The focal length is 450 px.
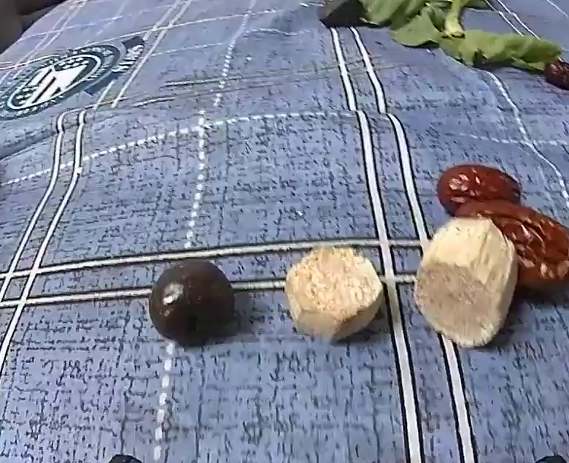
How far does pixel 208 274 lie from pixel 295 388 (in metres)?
0.04

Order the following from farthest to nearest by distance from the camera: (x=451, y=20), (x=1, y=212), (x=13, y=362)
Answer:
1. (x=451, y=20)
2. (x=1, y=212)
3. (x=13, y=362)

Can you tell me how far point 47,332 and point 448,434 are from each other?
0.14 m

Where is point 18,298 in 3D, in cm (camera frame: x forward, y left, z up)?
(15.8, 10.9, -2.1)

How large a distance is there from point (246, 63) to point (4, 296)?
0.647ft

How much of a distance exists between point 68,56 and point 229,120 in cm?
26.6

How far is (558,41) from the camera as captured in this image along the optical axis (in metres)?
0.30

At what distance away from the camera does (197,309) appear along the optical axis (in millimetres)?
128

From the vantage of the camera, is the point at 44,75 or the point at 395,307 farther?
the point at 44,75

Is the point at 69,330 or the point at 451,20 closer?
the point at 69,330

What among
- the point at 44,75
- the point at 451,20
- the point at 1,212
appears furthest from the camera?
the point at 44,75

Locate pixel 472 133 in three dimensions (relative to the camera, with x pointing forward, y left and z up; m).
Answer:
(0.197, -0.086, 0.050)

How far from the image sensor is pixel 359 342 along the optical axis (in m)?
0.13

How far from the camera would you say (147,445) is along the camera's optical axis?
0.11 metres

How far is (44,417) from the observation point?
120 millimetres

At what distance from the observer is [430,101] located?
8.57 inches

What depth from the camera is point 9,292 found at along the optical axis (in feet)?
0.53

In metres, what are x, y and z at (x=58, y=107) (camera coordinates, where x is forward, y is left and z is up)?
(0.280, 0.158, 0.093)

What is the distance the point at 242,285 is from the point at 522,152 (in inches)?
5.51

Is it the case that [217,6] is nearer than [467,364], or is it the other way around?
[467,364]

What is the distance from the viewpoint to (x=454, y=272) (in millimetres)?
115

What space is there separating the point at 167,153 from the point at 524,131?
6.71 inches

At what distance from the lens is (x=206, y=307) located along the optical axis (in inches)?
5.07
